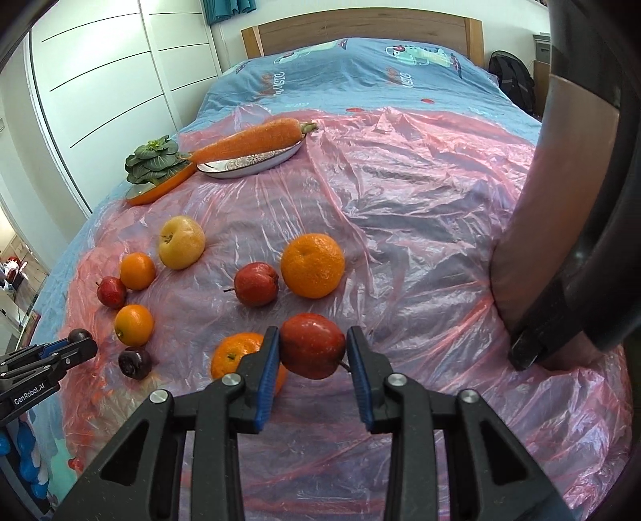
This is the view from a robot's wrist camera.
I'm wondering whether the small red apple is less wide than 0.02 m. Yes or no?

no

Determine the distance from the large orange @ (313, 265) to the blue bedspread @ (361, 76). Report lengths in m.

0.950 m

How much distance separates the camera from the small red apple in m?

0.163 m

Which of these two is further from the camera: the large orange, the blue bedspread?

the blue bedspread

